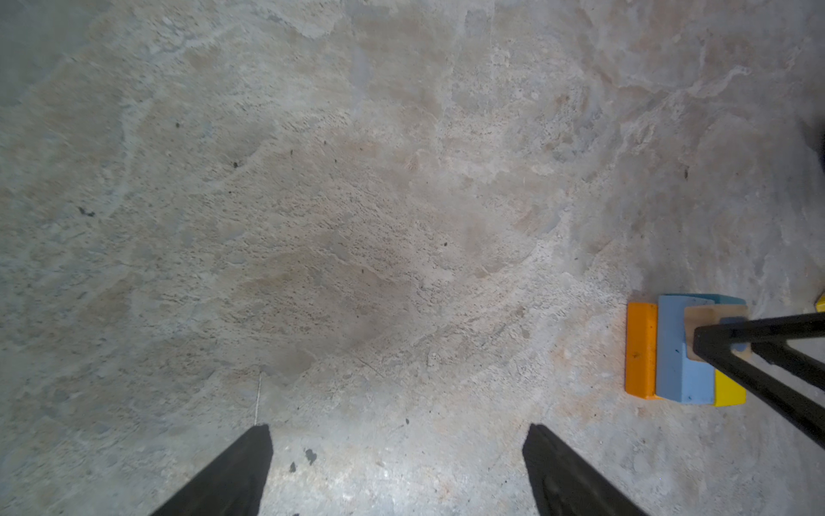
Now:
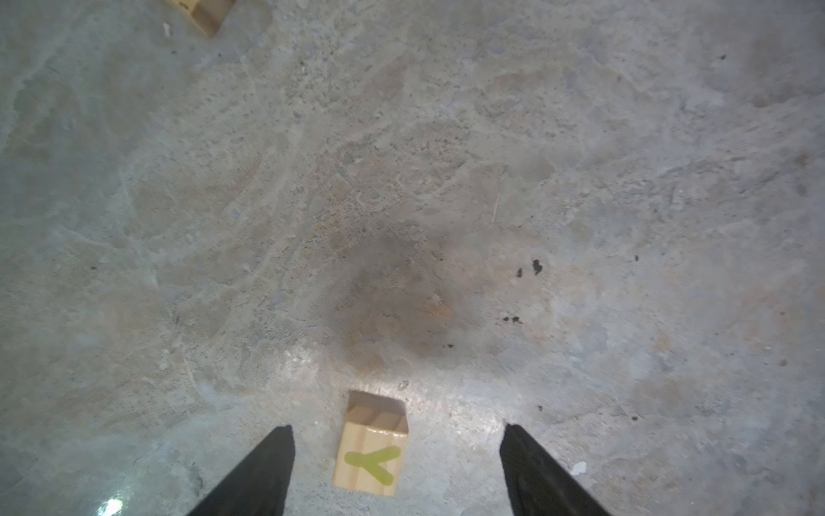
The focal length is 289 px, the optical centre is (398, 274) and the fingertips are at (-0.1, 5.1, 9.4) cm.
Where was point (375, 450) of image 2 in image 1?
out of view
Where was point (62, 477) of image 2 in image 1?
out of view
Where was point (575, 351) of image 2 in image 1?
out of view
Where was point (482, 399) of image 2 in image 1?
out of view
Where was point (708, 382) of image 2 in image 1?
[491, 514]
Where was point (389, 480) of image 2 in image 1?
out of view
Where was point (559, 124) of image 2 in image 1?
[313, 317]
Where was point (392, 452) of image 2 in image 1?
out of view
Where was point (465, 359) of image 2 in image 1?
out of view
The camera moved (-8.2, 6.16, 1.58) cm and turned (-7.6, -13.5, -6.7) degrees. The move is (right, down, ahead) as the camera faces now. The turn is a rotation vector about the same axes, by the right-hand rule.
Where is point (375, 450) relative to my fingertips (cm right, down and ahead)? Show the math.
In image 1: out of view, so can't triangulate
Estimated depth ≈ 13.0 cm
Right of the camera ≈ -1.0 cm
Down from the camera ≈ 7.4 cm
Offset = (right, down, depth) - fingertips = (-1.0, 7.4, 13.0) - (-0.1, 5.1, 9.4) = (-0.9, 2.3, 3.6) cm
Between the fingers? no
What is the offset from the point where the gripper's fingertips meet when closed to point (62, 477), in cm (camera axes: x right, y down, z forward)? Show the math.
In image 1: out of view, so can't triangulate
Estimated depth ≈ 14.0 cm
Right of the camera ≈ -16.5 cm
Down from the camera ≈ 9.2 cm
Offset = (right, down, depth) - fingertips = (-16.5, 9.2, 14.0) - (-0.1, 5.1, 9.4) = (-16.4, 4.1, 4.6) cm
Between the fingers? no
